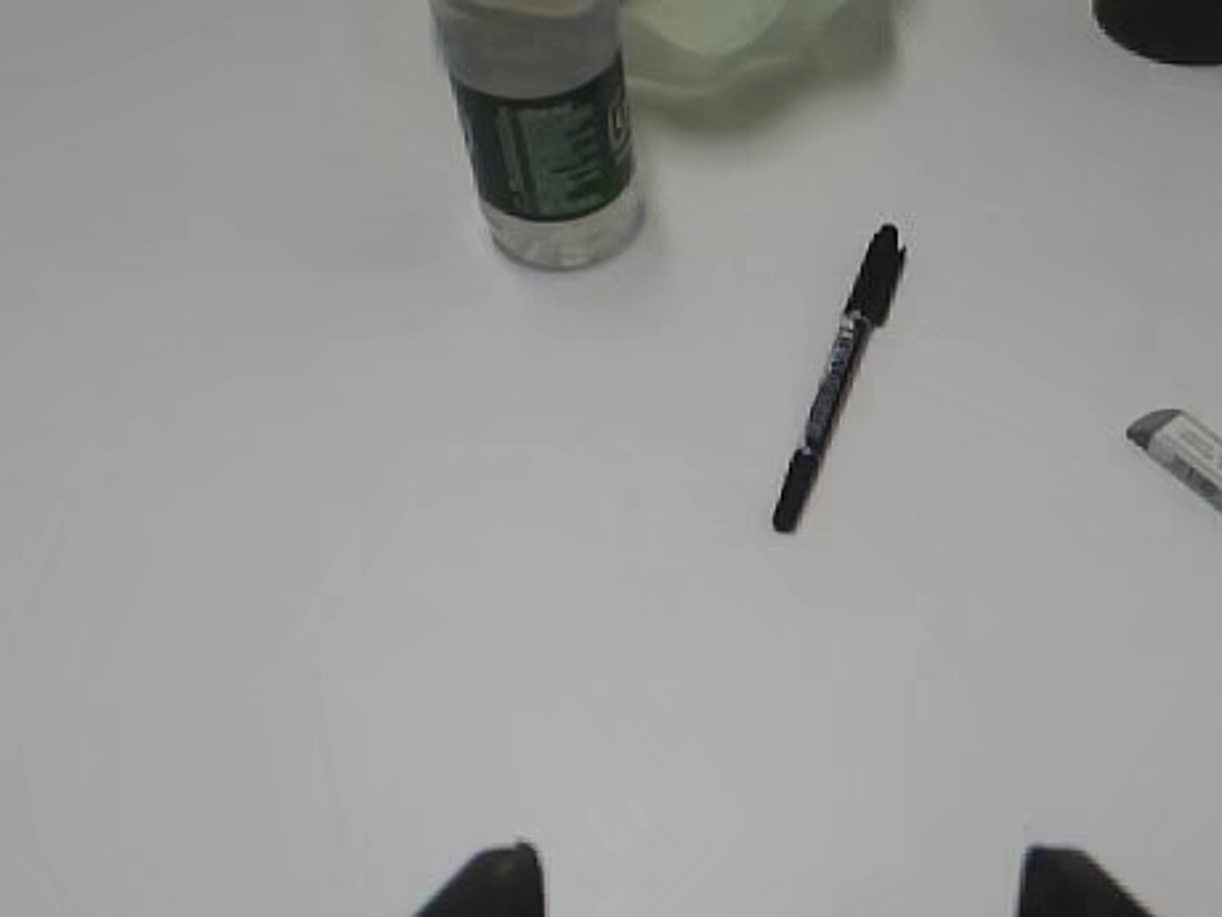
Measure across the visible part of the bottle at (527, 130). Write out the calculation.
Physical size: about 5.4 cm
Edge pixels: (469, 138), (627, 119)
Size in pixels = sqrt((627 - 469)^2 + (138 - 119)^2) = 159 px
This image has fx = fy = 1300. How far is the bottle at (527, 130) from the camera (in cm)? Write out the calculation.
Depth = focal length * physical size / size in pixels = 1300 * 5.4 / 159 = 44.2 cm
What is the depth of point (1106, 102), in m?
0.539
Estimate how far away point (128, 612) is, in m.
0.413
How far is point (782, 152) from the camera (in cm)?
52.6
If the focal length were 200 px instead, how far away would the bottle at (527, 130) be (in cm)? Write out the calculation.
Depth = focal length * physical size / size in pixels = 200 * 5.4 / 159 = 6.8 cm
